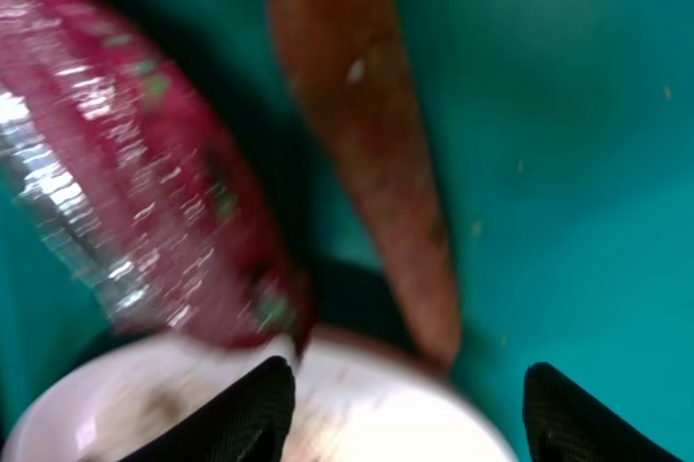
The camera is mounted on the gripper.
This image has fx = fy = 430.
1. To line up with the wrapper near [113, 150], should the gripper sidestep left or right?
left
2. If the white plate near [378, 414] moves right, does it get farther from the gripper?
no
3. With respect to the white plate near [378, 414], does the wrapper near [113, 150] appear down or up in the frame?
up
